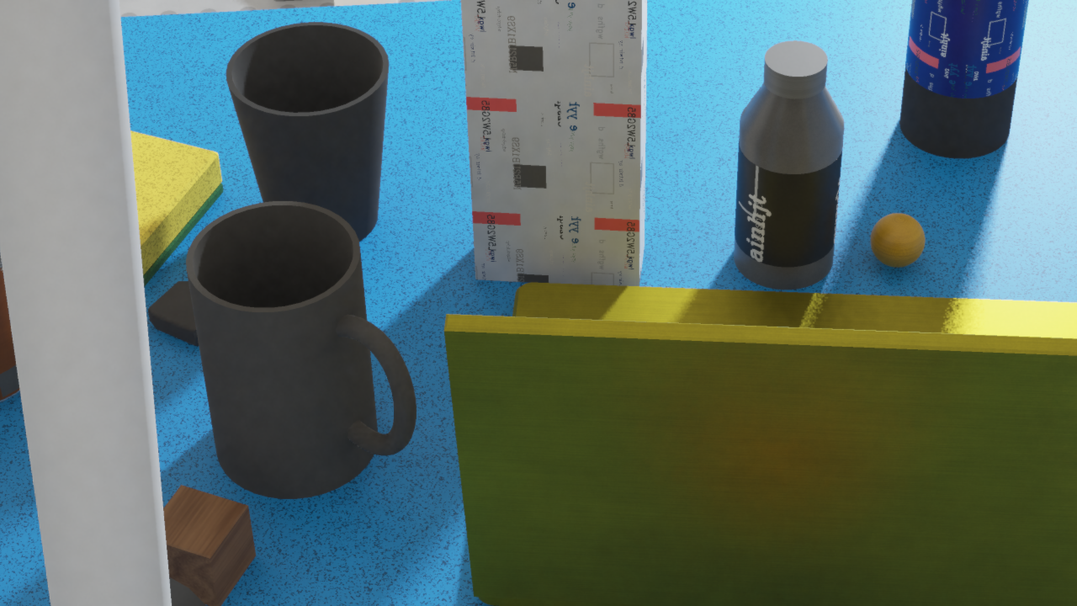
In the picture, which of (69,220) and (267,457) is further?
(267,457)

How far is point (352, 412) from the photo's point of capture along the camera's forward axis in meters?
1.017

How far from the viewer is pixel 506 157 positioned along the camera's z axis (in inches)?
42.97

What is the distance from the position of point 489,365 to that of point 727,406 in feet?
0.301

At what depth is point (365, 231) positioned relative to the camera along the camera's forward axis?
1171 mm

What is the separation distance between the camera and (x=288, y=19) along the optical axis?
132.8 centimetres

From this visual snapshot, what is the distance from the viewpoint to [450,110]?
1.256m

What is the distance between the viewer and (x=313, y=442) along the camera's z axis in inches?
39.82

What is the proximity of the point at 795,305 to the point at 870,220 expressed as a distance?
3.68 inches

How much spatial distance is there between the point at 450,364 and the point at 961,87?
445 millimetres

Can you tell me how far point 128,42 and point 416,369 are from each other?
33.8 centimetres

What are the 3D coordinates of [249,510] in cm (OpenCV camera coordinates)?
(-13.2, 9.5, 102.7)

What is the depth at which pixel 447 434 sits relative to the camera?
106.2cm

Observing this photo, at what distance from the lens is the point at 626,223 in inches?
43.70

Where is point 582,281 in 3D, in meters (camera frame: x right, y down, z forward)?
(0.022, -0.011, 1.138)

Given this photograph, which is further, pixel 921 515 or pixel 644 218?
pixel 644 218

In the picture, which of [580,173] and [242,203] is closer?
[580,173]
